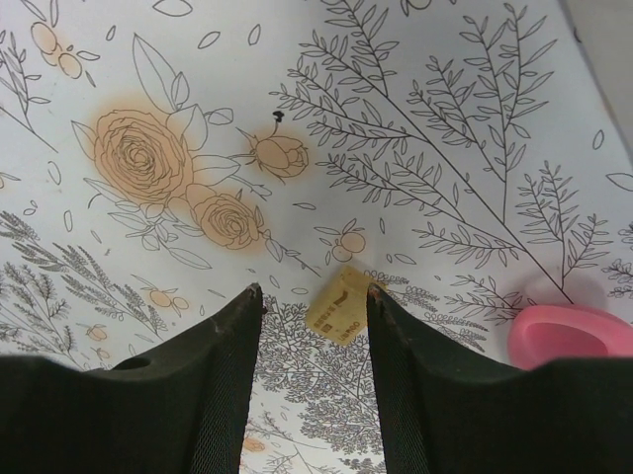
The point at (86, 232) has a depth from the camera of 179 mm.
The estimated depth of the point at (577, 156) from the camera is 121 mm.
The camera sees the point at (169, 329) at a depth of 211 mm.
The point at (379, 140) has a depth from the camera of 130 mm.
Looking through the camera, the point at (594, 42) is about 98 mm away.
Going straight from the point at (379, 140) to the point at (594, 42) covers 62 mm.
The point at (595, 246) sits 138 mm from the camera.
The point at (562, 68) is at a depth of 108 mm.
